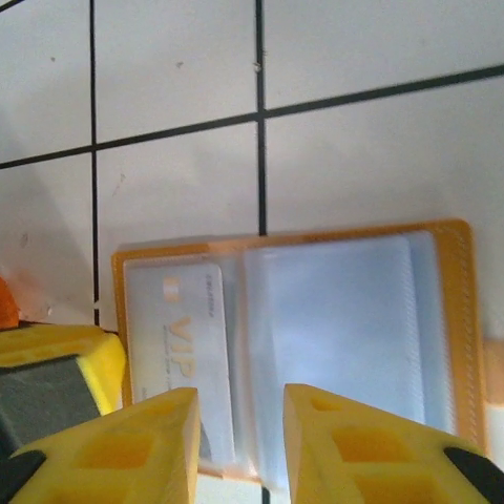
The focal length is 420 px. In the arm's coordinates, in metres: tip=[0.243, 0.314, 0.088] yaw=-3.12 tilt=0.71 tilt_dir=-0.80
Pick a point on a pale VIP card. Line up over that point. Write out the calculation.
Pale VIP card: pixel (173, 301)
Going straight down, the gripper lands at: (333, 354)
Offset right in the image ≈ -0.073 m
Offset up in the image ≈ 0.018 m
Image right, in the arm's axes = (cos(yaw), sin(yaw)) = (cos(-3.12), sin(-3.12)) = (-1.000, -0.022)
Image up, in the arm's axes = (-sin(yaw), cos(yaw)) = (0.022, -1.000)
Move = offset right × image right + offset up × image up = -0.073 × (-1.000, -0.022) + 0.018 × (0.022, -1.000) = (0.073, -0.016) m
Target = tip + move = (0.243, 0.314) + (0.073, -0.016) = (0.316, 0.298) m
Distance to move = √(0.073² + (-0.016)²) = 0.075 m
Lined up before the move (within 0.02 m)? 0.075 ≥ 0.02, so no
